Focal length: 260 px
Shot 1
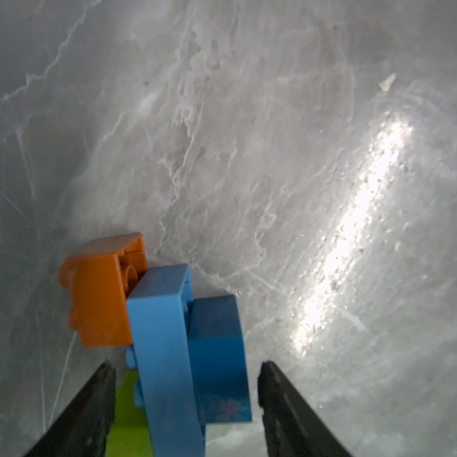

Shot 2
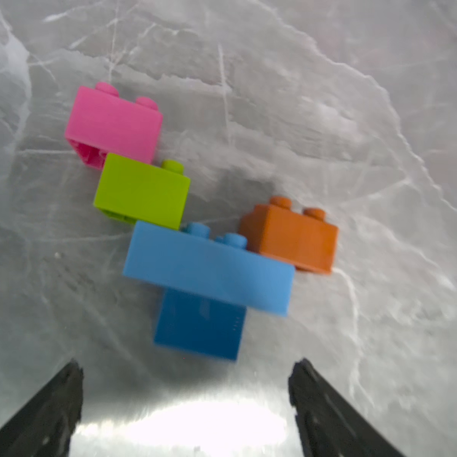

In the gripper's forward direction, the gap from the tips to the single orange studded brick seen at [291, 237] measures 0.03 m.
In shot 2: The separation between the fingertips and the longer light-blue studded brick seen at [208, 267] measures 0.04 m.
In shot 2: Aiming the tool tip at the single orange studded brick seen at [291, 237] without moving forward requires 0.04 m to the right and 0.04 m up.
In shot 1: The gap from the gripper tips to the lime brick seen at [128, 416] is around 0.03 m.
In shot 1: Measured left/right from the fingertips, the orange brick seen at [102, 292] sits 0.03 m to the left.
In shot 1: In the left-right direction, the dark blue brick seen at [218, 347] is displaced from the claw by 0.01 m to the right.
